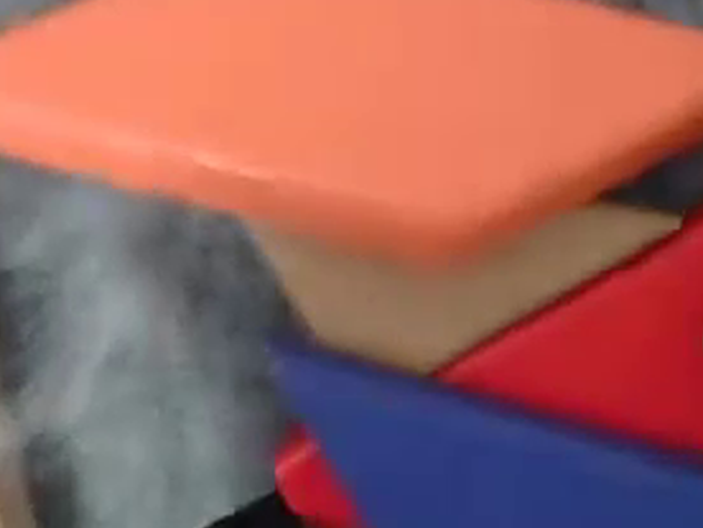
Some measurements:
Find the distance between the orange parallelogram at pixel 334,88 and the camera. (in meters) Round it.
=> 0.10 m
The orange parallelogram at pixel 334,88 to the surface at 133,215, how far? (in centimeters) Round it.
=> 3 cm
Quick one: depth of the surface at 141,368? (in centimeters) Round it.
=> 12 cm
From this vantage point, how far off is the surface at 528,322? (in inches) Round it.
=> 4 in
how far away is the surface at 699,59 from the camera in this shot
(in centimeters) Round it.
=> 10 cm
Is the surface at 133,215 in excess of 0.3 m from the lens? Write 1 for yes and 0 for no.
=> 0
